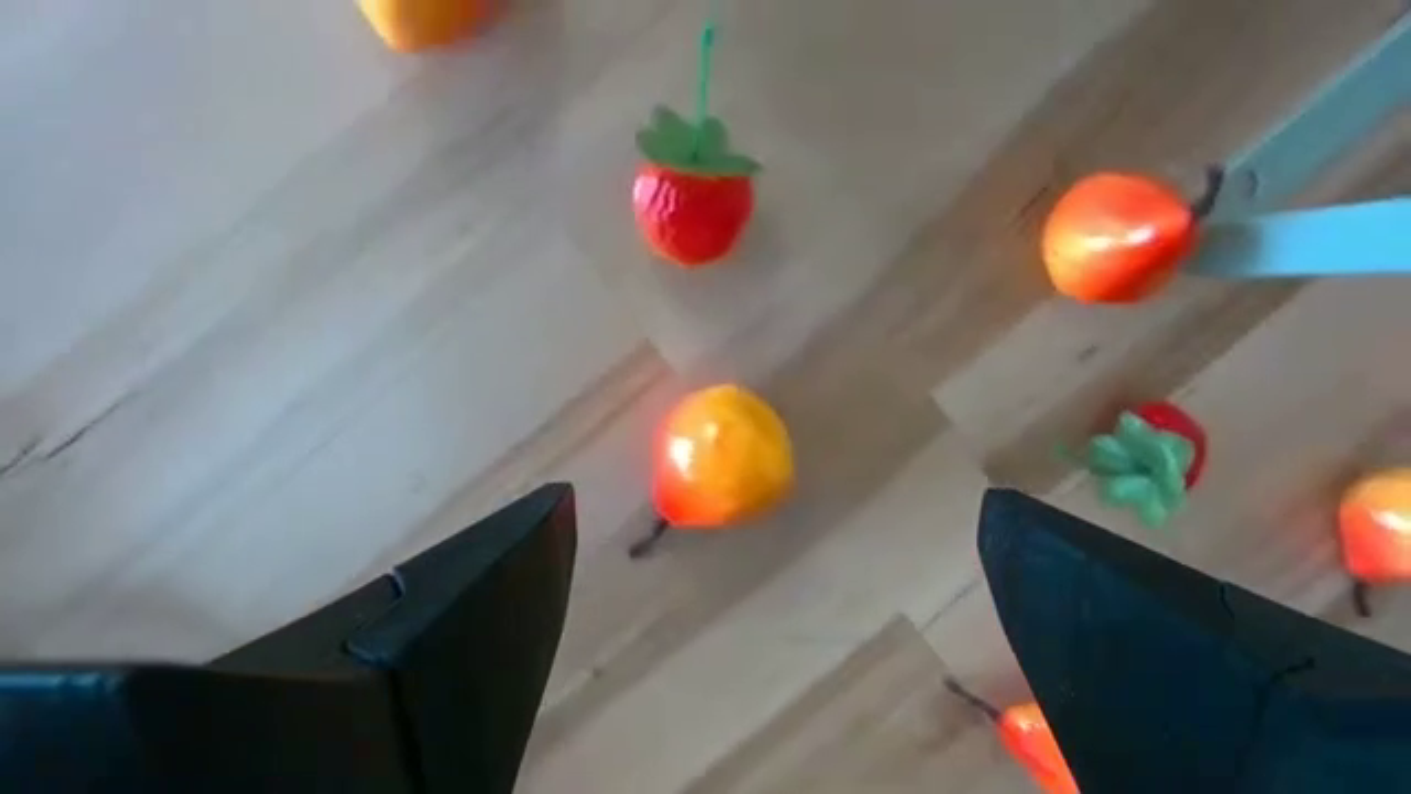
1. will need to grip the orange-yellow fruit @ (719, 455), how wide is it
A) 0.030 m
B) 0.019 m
A
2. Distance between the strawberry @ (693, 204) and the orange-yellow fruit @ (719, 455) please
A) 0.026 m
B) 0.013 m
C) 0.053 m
C
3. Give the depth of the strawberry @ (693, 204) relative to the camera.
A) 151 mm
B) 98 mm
A
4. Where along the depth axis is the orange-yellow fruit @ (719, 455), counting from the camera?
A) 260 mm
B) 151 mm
B
